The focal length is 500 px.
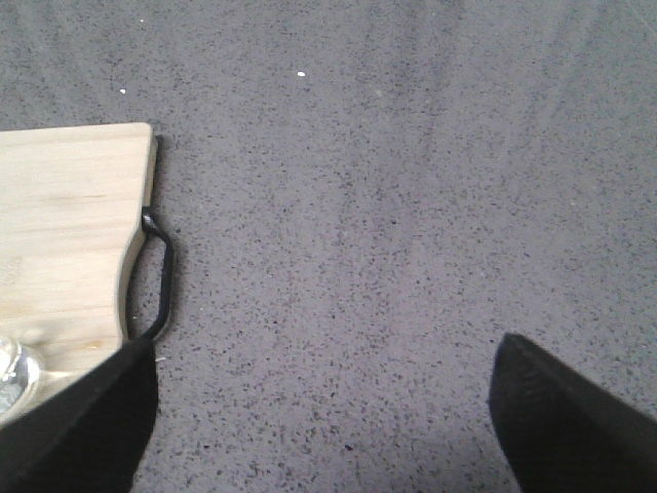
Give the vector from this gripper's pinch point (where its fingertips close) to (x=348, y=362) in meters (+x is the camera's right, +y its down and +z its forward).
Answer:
(0.008, 0.040, 0.168)

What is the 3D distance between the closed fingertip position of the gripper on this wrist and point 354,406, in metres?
0.165

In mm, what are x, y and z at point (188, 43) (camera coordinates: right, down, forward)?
(-136, -181, 478)

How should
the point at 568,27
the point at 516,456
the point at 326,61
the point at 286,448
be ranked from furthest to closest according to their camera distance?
the point at 568,27 > the point at 326,61 > the point at 286,448 > the point at 516,456

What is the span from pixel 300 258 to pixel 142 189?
0.117 meters

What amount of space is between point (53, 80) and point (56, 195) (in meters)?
0.160

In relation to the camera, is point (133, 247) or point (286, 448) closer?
point (286, 448)

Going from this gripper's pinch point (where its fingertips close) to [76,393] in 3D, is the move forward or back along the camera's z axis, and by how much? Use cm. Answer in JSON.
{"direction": "back", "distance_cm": 3.0}

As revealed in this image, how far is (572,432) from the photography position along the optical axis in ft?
0.280

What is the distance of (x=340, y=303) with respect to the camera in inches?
12.16

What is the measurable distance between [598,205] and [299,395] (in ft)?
0.819

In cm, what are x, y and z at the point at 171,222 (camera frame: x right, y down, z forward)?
(-11.0, -0.9, 34.6)

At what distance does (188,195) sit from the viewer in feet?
1.186

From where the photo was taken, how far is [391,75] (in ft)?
1.484

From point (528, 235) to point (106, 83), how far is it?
367 millimetres

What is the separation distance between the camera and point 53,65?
45.3 centimetres

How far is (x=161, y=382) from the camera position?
278mm

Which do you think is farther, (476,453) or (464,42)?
(464,42)

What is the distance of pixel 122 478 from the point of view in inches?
3.84

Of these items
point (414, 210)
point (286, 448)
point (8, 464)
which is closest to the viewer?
point (8, 464)

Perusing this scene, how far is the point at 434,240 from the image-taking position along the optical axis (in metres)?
0.339

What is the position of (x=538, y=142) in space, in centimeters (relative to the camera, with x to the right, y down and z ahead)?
(16.3, -7.4, 40.1)

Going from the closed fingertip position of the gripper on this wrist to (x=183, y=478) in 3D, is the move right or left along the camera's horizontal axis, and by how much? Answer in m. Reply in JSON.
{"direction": "left", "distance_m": 0.074}

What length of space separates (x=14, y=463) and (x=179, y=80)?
0.421m

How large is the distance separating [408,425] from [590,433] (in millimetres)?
197

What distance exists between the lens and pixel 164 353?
28.8cm

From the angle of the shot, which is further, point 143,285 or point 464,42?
point 464,42
